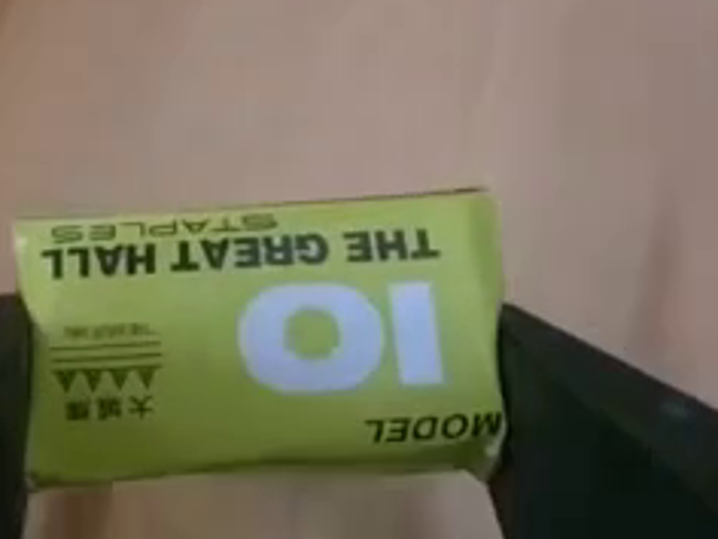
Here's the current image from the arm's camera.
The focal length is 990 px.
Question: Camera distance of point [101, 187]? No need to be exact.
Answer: Roughly 0.14 meters.

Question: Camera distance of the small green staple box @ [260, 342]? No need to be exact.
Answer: Roughly 0.10 meters.

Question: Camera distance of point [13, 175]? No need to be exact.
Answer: Roughly 0.14 meters.

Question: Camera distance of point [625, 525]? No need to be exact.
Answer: Roughly 0.08 meters.

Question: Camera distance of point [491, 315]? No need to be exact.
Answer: Roughly 0.11 meters.

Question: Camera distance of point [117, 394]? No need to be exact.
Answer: Roughly 0.10 meters.

